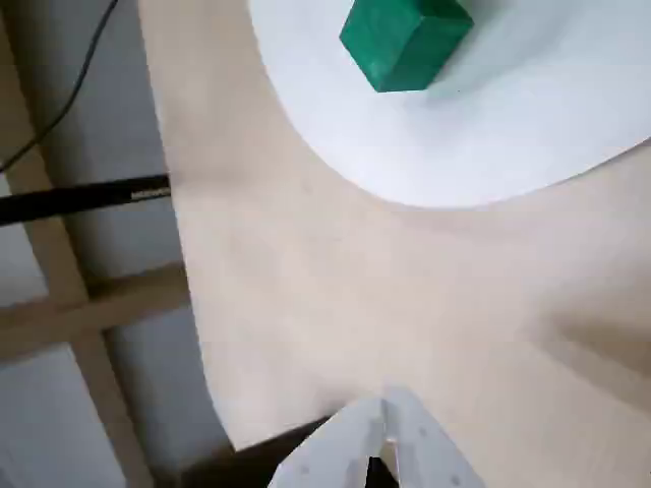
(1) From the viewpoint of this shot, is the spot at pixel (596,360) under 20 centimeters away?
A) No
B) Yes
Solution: B) Yes
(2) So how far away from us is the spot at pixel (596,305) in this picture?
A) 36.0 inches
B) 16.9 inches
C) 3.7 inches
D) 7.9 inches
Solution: C) 3.7 inches
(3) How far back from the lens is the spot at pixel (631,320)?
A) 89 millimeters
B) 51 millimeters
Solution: A) 89 millimeters
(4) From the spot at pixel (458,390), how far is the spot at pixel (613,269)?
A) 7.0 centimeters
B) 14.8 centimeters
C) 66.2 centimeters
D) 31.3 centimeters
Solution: A) 7.0 centimeters
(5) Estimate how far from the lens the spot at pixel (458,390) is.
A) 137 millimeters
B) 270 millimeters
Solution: A) 137 millimeters
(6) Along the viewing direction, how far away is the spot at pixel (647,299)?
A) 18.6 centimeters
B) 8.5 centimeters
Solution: B) 8.5 centimeters
